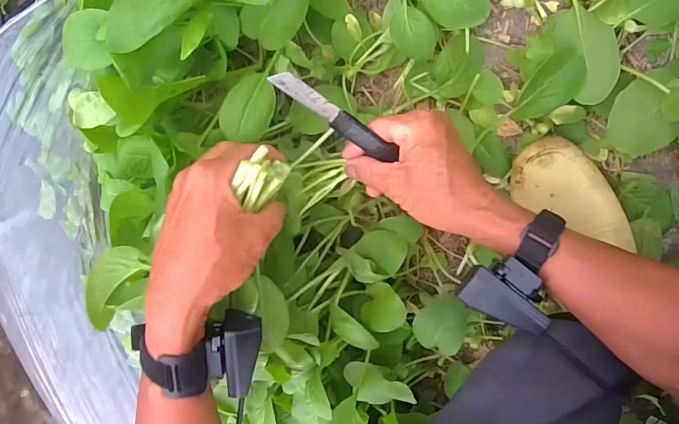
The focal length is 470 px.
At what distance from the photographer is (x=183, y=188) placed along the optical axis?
32.8 cm

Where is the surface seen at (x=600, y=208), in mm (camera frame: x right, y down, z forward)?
(227, 0, 366)

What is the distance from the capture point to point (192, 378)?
0.311m

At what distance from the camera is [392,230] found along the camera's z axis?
464 millimetres

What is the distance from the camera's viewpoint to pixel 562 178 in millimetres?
374

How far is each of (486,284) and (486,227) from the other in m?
0.046

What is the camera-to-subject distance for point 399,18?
38.8 cm

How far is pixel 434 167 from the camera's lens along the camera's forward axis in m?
0.347

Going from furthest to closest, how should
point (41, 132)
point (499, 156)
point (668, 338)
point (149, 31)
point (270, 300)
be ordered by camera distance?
point (41, 132)
point (499, 156)
point (270, 300)
point (149, 31)
point (668, 338)

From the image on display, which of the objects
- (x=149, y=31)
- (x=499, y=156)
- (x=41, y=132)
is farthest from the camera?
(x=41, y=132)

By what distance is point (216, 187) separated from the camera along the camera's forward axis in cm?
32.2

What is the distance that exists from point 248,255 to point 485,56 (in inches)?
10.74

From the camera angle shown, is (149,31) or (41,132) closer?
(149,31)

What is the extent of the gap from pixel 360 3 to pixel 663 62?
0.308 meters

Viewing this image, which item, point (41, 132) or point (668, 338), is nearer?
point (668, 338)

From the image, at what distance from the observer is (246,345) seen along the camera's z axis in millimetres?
340

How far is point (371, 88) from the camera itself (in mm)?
493

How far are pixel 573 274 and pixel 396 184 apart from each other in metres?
0.154

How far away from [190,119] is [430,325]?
1.304ft

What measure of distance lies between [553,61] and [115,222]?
418 mm

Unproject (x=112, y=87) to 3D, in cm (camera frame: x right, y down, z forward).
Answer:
(-19.4, -9.9, 35.2)

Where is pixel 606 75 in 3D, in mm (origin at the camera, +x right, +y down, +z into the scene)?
(210, -107, 317)
